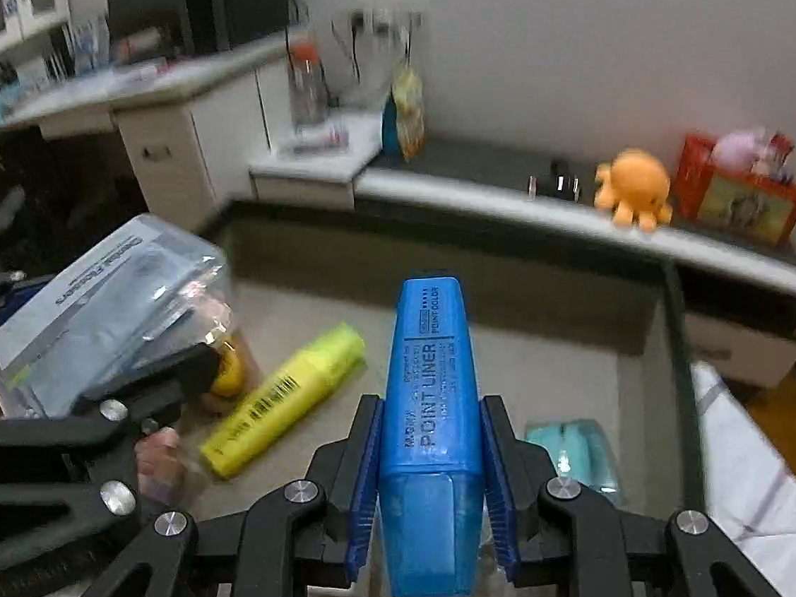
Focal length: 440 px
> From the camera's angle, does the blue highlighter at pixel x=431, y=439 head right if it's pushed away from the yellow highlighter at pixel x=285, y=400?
Yes.
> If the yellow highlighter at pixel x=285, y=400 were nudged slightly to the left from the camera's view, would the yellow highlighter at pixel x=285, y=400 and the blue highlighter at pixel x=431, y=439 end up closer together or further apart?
Further apart.
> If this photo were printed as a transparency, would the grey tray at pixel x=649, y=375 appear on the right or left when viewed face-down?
Left.
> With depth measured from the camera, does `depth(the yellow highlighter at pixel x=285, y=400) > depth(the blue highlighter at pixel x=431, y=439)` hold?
Yes.
